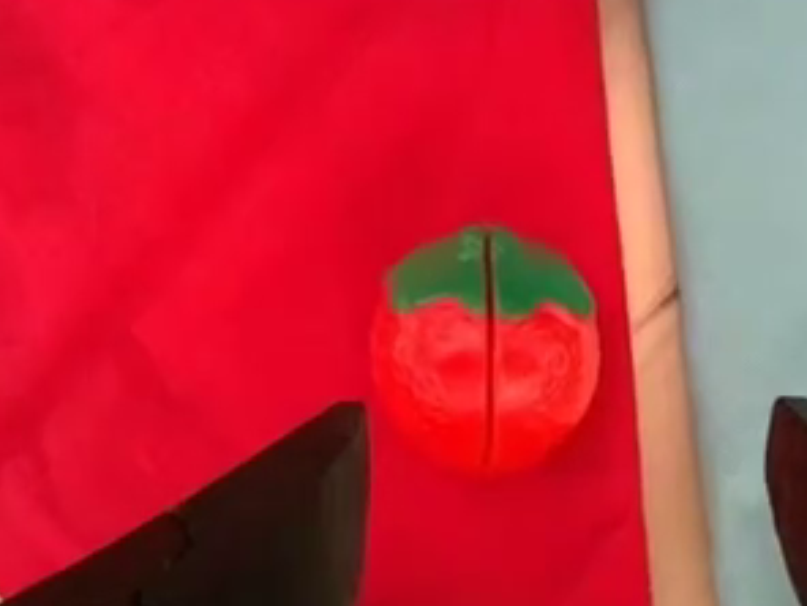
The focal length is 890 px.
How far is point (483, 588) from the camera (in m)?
0.179
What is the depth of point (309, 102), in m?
0.197
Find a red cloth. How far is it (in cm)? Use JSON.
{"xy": [77, 85], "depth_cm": 20.4}
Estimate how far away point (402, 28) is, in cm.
19.6
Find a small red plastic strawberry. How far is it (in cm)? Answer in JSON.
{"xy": [486, 350], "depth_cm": 15.3}
